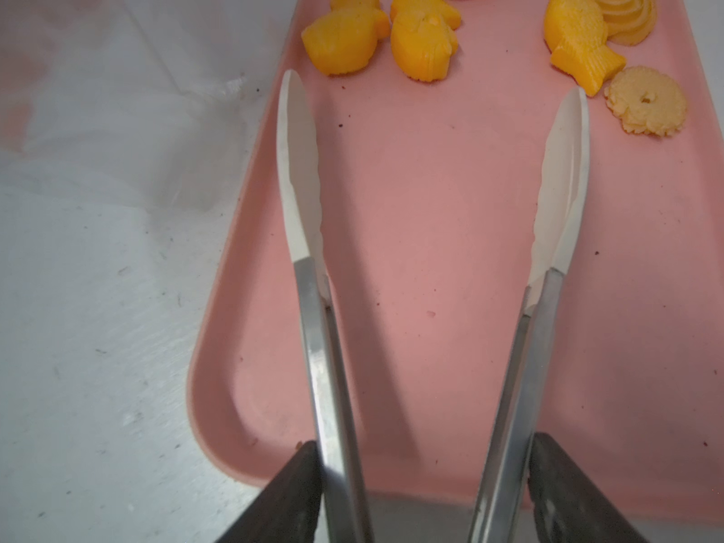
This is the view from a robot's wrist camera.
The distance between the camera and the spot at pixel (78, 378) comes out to 13.5 centimetres.
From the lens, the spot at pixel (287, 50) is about 18.1 centimetres away.
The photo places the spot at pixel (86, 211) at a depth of 16.2 centimetres.
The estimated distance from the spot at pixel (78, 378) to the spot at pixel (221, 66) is 16.1 centimetres.
